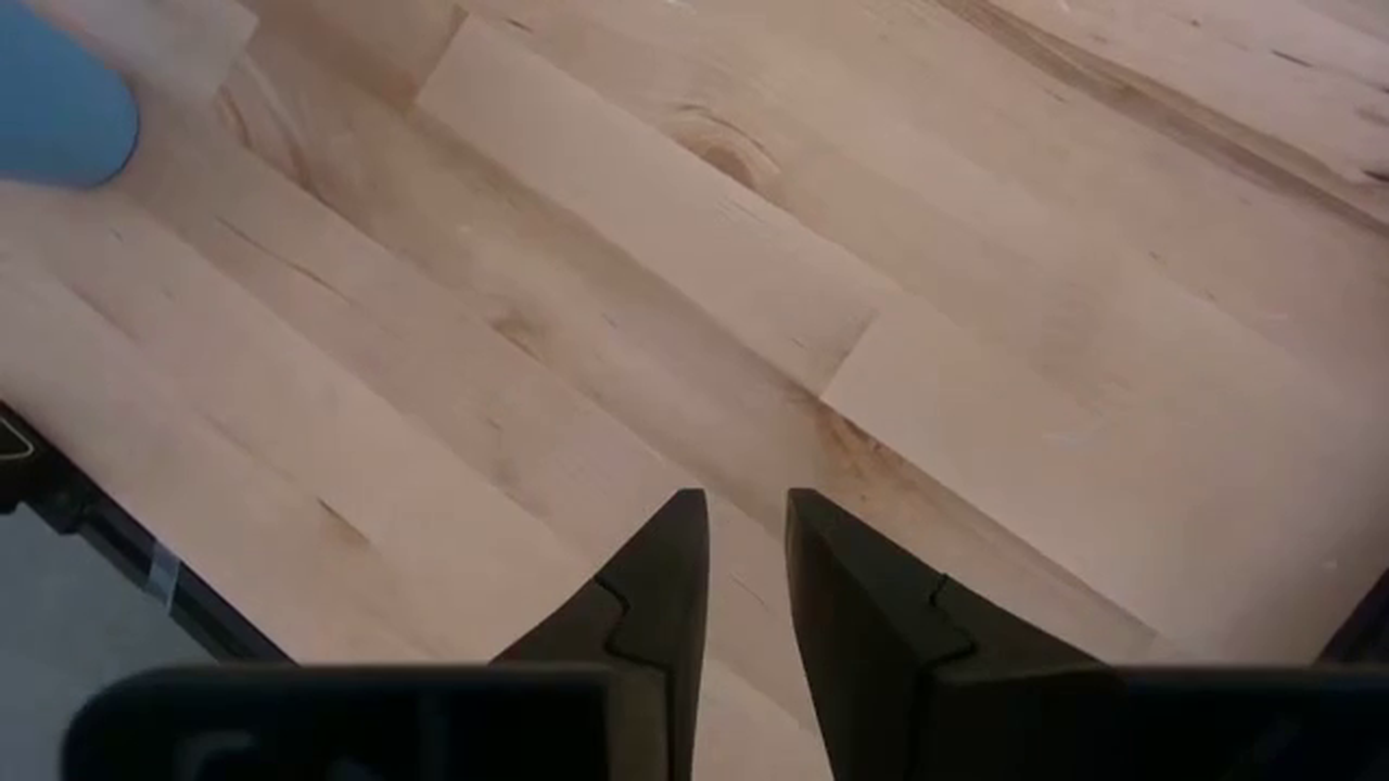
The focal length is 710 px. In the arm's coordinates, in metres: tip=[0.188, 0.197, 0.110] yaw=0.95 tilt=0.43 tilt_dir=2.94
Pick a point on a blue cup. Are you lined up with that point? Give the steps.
Blue cup: at (70, 116)
Going straight down, the gripper lands at: (791, 460)
Error right in the image: about -0.268 m
Error up in the image: about 0.127 m
Image right, in the arm's axes = (cos(yaw), sin(yaw)) = (cos(0.95), sin(0.95)) = (0.582, 0.813)
Image up, in the arm's axes = (-sin(yaw), cos(yaw)) = (-0.813, 0.582)
Move = error right * image right + error up * image up = -0.268 * (0.582, 0.813) + 0.127 * (-0.813, 0.582) = (-0.259, -0.144) m
New position = tip + move = (0.188, 0.197) + (-0.259, -0.144) = (-0.071, 0.053) m
Length of the move = sqrt((-0.259)^2 + (-0.144)^2) = 0.296 m
Lined up (within 0.02 m)? 0.296 >= 0.02, so no
